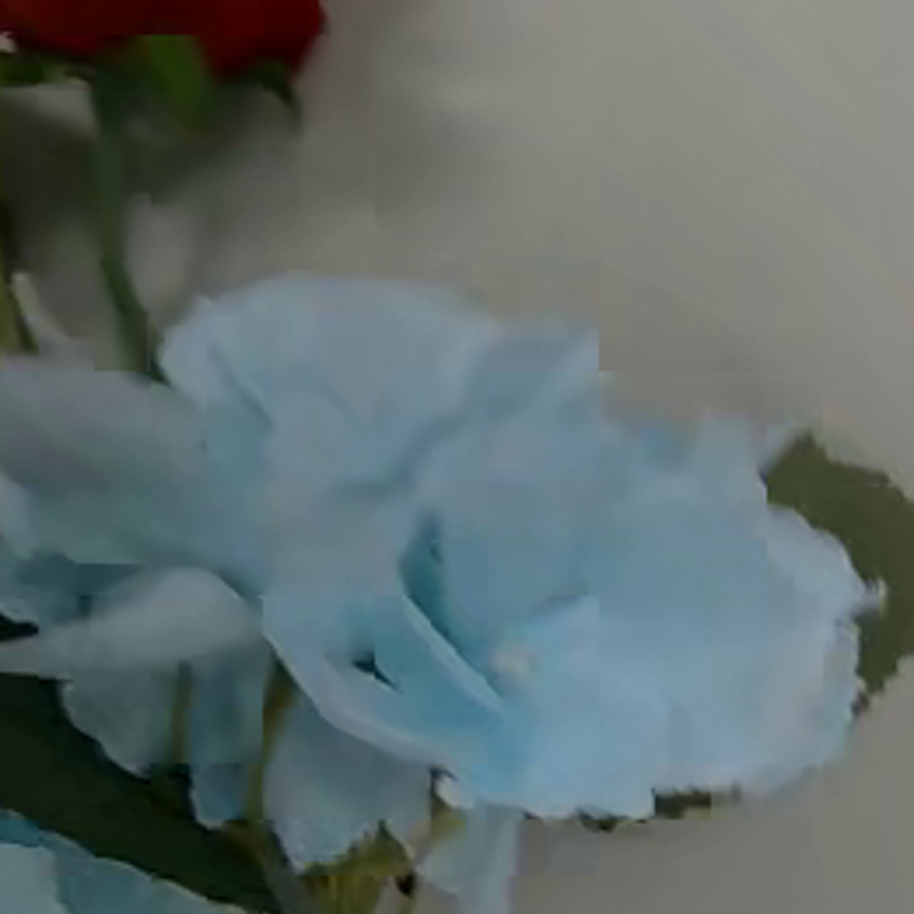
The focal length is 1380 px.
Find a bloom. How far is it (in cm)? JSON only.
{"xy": [446, 544], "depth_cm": 16.5}
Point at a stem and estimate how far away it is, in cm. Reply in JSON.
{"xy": [131, 327], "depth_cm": 28.3}
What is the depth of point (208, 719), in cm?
18.4
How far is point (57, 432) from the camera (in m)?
0.180
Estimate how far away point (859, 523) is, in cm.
23.2
